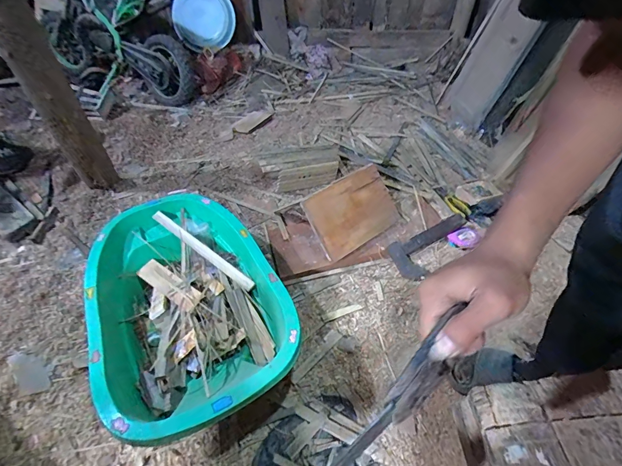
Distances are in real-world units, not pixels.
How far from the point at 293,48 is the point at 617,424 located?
2.52 m

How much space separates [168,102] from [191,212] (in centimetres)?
120.6

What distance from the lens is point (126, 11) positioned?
5.536ft

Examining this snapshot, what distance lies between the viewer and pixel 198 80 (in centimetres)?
196.3

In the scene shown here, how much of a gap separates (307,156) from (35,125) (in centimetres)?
153.7

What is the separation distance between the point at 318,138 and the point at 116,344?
1.14 meters

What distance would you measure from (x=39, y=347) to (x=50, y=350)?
3.6 cm

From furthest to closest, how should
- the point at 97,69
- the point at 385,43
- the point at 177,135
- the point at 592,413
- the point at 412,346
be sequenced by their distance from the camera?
the point at 385,43 > the point at 97,69 > the point at 177,135 > the point at 412,346 > the point at 592,413

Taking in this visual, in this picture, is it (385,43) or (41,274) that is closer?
(41,274)

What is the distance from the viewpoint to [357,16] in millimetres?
2339

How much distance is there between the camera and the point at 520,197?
314 millimetres

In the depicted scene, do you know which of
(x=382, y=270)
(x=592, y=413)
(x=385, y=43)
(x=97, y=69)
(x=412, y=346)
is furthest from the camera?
(x=385, y=43)

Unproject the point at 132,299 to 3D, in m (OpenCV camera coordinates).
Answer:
(-0.484, 0.179, 0.970)

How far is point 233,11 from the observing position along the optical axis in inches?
89.37

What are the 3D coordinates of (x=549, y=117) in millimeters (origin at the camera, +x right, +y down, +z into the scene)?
(222, -108, 333)

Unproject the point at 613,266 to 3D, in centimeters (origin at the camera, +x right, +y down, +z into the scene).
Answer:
(45.5, 5.1, 53.9)

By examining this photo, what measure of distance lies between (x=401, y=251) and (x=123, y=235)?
0.80 metres

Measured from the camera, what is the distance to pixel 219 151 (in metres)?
1.62

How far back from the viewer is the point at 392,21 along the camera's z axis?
90.93 inches

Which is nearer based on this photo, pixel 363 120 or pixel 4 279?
pixel 4 279

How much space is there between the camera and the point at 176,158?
1.59 m

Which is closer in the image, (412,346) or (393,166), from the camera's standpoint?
(412,346)

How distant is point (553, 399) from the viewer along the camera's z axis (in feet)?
0.93
